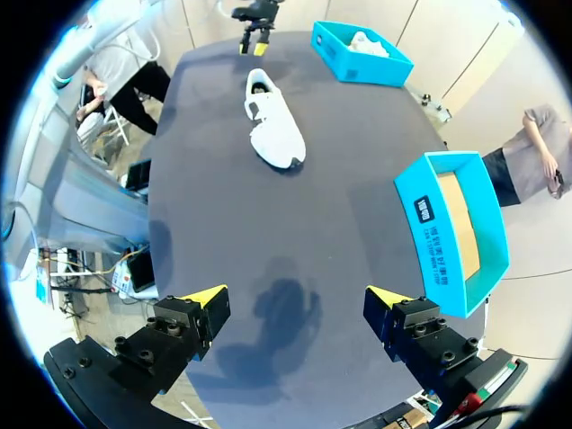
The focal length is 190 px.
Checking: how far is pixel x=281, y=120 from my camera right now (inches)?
around 15.7 inches
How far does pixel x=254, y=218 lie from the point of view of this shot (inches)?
around 15.9 inches
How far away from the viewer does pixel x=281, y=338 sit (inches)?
around 13.3 inches
